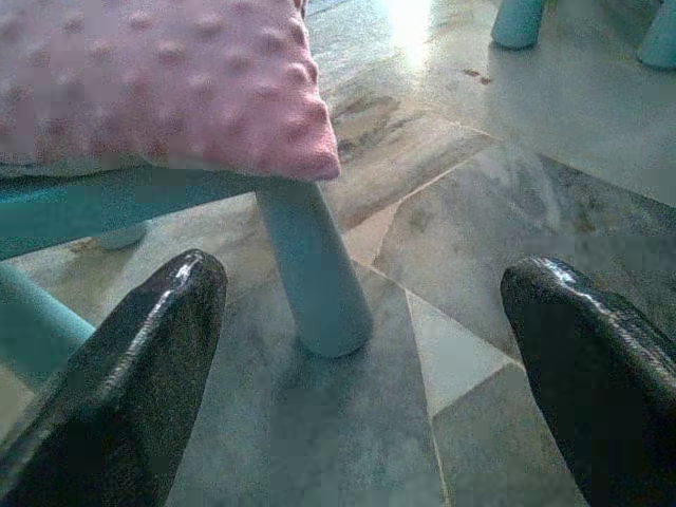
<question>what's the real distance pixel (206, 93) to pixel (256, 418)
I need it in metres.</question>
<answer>0.360 metres</answer>
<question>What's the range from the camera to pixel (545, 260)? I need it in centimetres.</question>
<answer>9.0 centimetres</answer>
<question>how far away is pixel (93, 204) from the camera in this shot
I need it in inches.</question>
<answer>10.5 inches</answer>
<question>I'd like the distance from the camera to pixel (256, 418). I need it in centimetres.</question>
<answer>45.8 centimetres</answer>
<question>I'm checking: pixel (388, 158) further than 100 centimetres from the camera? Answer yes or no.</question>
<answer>No</answer>
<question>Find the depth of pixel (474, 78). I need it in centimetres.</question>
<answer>79.8 centimetres</answer>
